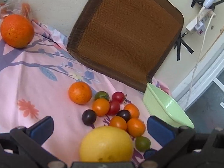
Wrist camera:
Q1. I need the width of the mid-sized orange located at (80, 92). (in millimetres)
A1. ~43 millimetres

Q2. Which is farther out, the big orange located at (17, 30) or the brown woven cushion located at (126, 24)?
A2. the brown woven cushion

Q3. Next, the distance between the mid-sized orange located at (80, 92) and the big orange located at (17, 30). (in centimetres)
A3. ~16.6 centimetres

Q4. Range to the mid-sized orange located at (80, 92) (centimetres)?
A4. ~26.1 centimetres

